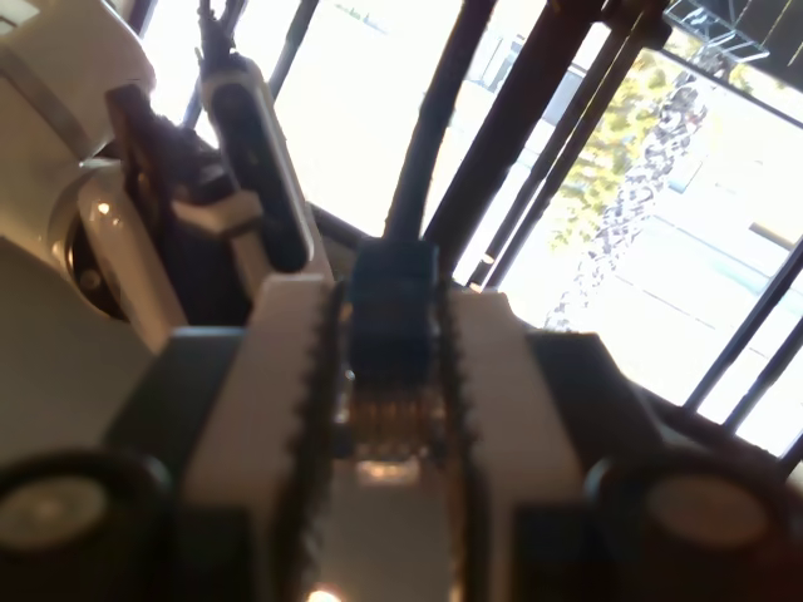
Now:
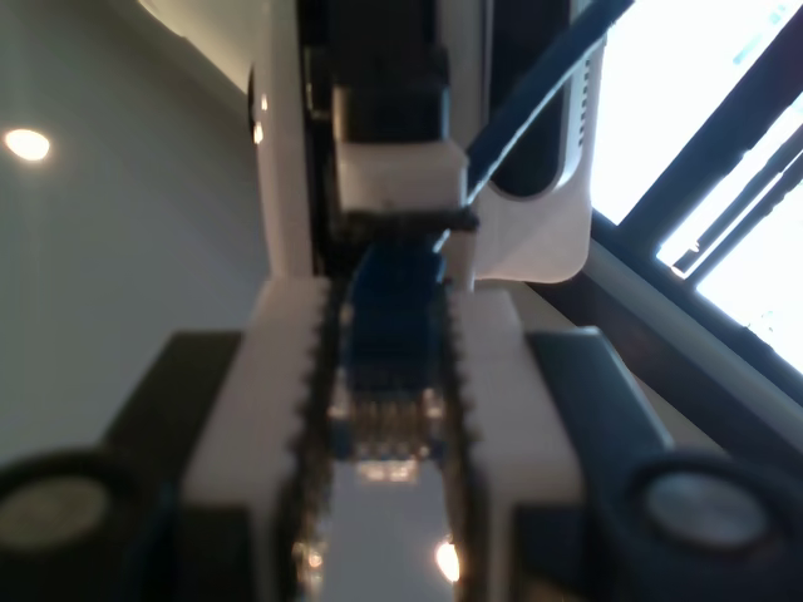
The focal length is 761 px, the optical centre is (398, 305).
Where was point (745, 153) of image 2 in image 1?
[511, 167]
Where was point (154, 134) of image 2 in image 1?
out of view
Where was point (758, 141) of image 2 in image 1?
[519, 154]
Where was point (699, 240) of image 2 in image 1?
[488, 250]
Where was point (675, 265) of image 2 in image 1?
[471, 279]
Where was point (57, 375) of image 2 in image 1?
out of view
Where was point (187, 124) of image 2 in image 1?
out of view
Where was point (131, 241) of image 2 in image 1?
out of view
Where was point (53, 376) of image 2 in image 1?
out of view
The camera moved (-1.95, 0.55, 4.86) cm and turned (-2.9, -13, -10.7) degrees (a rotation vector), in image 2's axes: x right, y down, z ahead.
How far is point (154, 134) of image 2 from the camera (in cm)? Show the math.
In image 1: out of view, so can't triangulate
Depth by eye ≈ 238.7 cm
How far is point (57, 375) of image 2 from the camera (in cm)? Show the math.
In image 1: out of view, so can't triangulate
Depth by eye ≈ 209.2 cm
